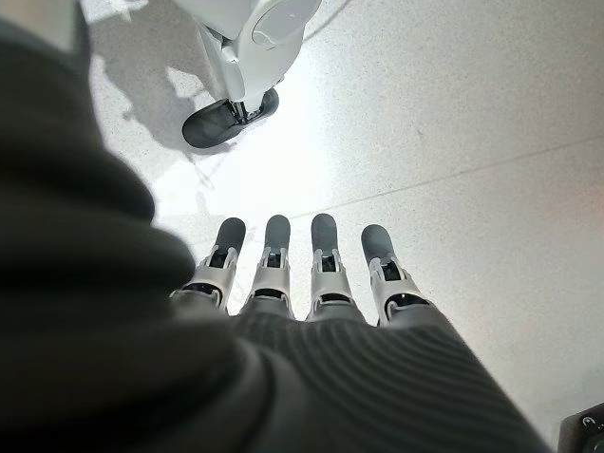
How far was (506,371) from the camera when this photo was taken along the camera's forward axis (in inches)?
30.28

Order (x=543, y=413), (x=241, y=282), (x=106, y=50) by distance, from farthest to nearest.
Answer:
(x=543, y=413), (x=241, y=282), (x=106, y=50)

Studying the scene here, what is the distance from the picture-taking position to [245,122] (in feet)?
1.645

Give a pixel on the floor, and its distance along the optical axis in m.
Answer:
[453, 122], 0.591 m

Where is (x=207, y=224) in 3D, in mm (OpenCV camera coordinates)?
(-193, -4, 561)

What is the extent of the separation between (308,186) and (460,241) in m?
0.365

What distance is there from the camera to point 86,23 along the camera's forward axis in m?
0.434

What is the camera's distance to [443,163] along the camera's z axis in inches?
23.93

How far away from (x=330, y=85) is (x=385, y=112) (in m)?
0.119

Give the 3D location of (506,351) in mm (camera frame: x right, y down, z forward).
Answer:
(515, 318, 753)

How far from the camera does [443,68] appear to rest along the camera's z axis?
1.849 ft

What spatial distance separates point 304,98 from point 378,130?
0.159 m

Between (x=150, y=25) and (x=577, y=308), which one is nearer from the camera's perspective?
(x=150, y=25)

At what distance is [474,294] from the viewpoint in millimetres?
697

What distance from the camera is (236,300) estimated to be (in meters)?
0.618

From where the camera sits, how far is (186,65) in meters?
0.480

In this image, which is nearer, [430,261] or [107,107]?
[107,107]

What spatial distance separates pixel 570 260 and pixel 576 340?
9.62 inches
